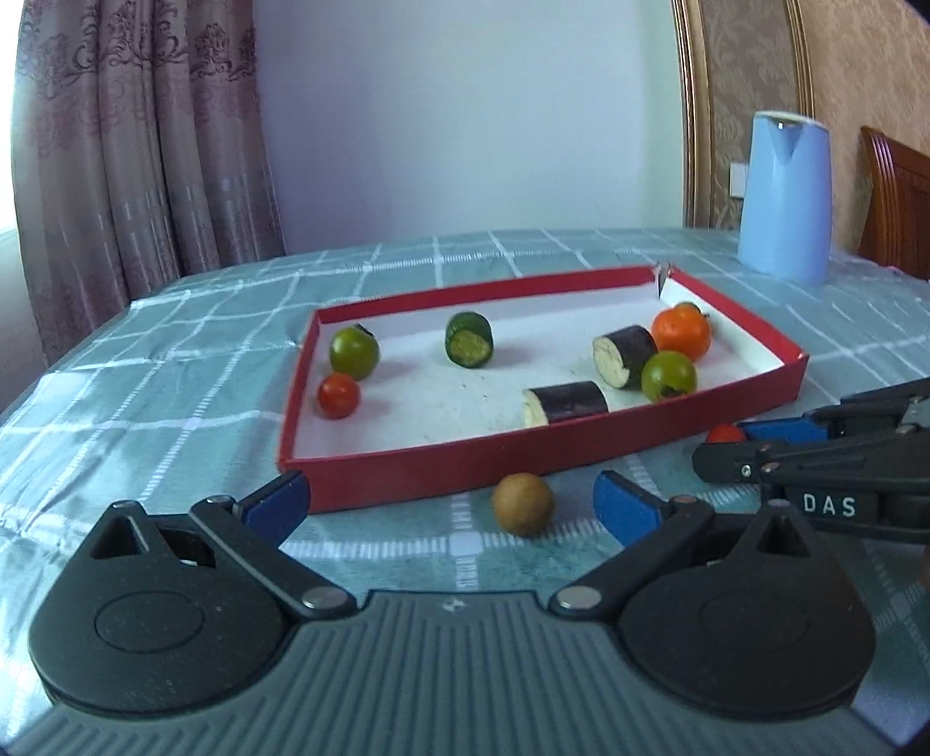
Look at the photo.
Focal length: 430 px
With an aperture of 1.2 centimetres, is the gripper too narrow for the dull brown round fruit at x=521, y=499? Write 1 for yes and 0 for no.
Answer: 1
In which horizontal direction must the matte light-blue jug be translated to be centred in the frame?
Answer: left
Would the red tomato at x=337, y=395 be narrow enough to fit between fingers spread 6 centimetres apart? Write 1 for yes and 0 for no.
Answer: 1
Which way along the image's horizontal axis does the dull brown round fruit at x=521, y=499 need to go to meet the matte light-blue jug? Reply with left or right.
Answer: right
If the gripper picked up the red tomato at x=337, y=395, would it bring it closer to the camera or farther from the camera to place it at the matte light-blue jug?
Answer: farther
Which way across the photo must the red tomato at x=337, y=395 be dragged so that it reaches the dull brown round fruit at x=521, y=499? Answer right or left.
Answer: right
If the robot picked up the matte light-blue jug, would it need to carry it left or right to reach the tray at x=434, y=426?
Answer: left
